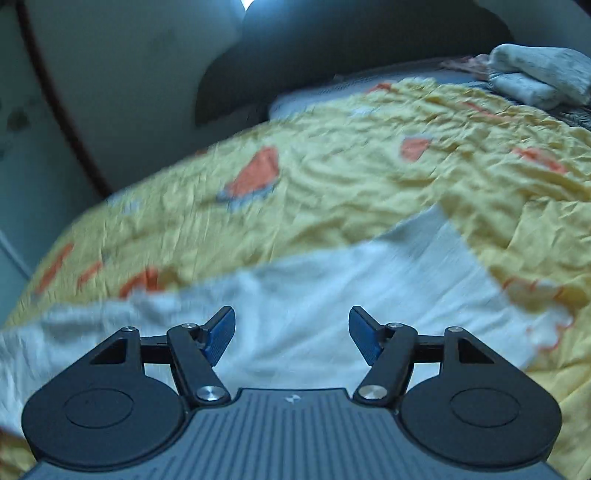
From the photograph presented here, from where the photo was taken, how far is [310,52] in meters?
1.09

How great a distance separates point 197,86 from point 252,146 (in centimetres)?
95.1

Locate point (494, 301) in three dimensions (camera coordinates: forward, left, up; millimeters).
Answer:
(147, -132, -34)

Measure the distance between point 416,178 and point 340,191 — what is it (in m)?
0.09

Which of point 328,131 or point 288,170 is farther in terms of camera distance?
point 328,131

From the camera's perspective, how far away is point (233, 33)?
1015mm

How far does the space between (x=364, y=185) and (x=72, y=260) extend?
0.64 meters

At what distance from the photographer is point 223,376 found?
0.581 feet

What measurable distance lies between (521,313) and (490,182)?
0.15 m

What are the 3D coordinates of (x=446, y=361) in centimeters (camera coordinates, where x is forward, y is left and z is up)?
(6.5, -4.2, -3.2)

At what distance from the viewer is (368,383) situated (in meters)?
0.06

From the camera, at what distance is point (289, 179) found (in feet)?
1.24

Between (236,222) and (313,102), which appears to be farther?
(313,102)

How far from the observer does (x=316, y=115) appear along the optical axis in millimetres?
580

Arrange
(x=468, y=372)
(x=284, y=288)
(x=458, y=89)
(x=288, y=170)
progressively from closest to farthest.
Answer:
(x=468, y=372), (x=284, y=288), (x=288, y=170), (x=458, y=89)

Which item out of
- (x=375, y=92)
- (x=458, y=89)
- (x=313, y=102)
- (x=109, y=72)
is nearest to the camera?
(x=458, y=89)

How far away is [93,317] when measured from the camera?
0.25 metres

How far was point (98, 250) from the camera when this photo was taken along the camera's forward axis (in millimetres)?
462

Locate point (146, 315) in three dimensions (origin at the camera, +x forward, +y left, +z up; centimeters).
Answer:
(24.5, 15.1, -6.6)

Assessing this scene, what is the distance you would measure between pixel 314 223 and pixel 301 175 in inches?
4.59

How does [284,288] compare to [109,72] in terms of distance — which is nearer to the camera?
[284,288]

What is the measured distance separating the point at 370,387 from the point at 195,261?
0.28m

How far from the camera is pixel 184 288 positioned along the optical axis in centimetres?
27.1
